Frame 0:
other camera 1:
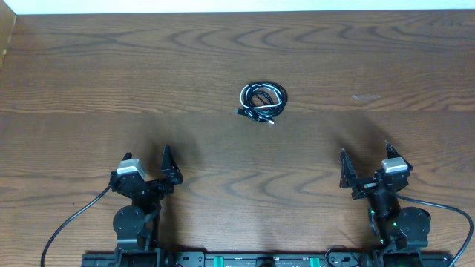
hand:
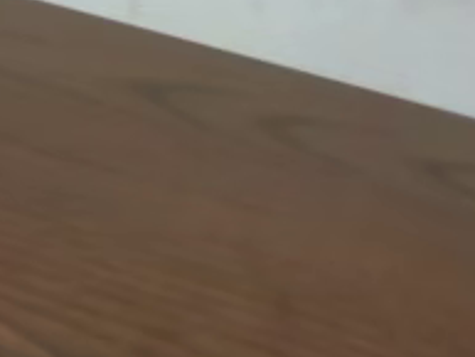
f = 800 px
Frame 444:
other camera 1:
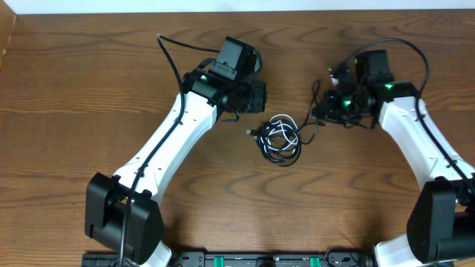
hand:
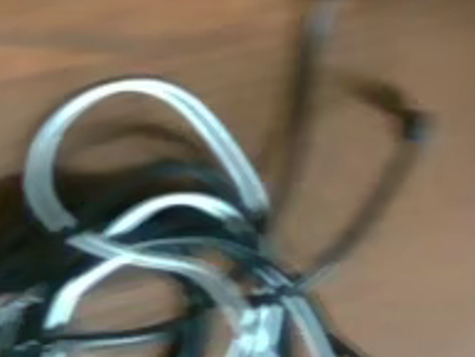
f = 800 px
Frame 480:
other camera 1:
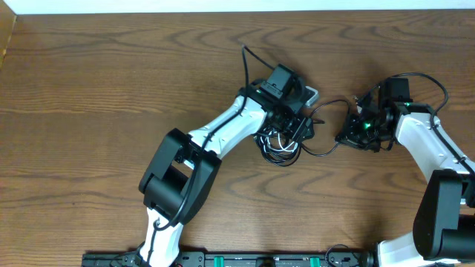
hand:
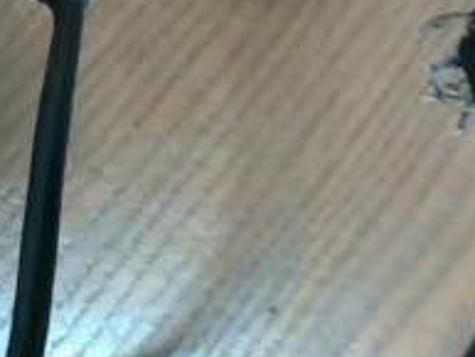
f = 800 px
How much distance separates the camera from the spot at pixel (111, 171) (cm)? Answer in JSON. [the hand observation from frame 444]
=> {"value_cm": 26.4}
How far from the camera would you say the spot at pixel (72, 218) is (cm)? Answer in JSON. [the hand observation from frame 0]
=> {"value_cm": 39.6}
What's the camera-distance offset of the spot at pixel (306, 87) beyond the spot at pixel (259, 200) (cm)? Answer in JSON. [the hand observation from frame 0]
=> {"value_cm": 14.8}
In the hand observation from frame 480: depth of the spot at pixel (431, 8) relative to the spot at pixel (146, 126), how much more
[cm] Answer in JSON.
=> {"value_cm": 4.6}
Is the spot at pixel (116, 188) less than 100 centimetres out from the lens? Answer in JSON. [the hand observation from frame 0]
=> {"value": true}
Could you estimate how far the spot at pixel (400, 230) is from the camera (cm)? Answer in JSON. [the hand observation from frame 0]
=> {"value_cm": 47.8}
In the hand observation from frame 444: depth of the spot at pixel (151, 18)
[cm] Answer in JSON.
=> {"value_cm": 26.6}
